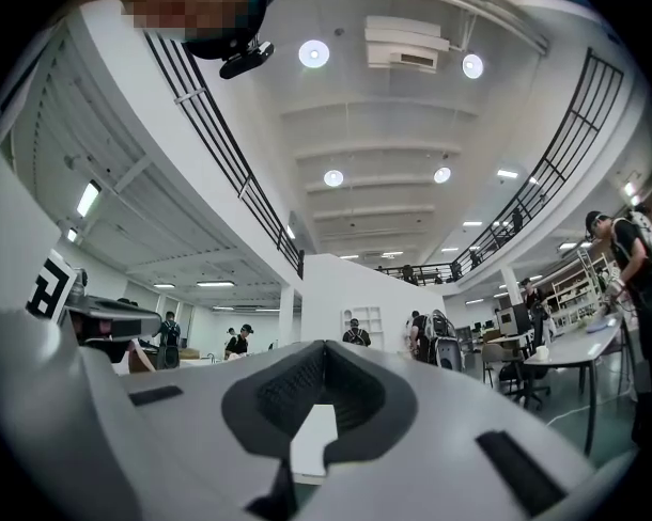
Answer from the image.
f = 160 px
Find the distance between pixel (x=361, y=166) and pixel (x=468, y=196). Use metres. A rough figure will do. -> 4.45 m
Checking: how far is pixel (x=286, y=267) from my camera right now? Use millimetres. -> 3779 mm
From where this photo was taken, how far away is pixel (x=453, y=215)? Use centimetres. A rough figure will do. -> 601 cm
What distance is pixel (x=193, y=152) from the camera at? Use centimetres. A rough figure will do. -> 120 cm
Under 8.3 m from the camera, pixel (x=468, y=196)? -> yes
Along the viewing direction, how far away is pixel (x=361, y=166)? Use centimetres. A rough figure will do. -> 526 cm
